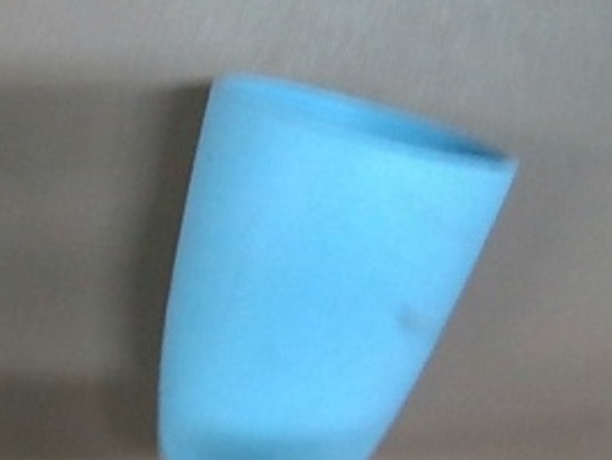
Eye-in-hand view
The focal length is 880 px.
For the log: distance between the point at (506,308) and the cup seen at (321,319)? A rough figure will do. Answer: About 9 cm, straight-line.
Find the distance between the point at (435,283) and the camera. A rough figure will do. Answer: It's roughly 22 cm from the lens.
